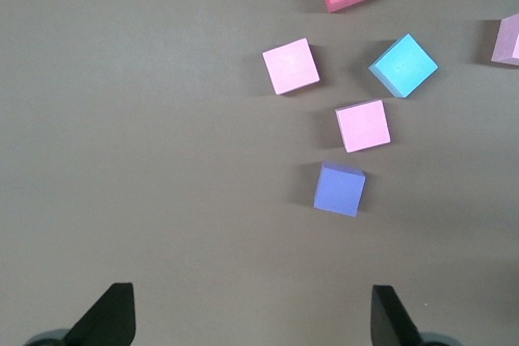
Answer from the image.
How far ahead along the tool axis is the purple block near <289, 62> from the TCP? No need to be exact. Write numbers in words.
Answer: forty centimetres
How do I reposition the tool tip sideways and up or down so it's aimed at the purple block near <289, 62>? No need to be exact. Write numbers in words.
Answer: right by three centimetres, then up by sixteen centimetres
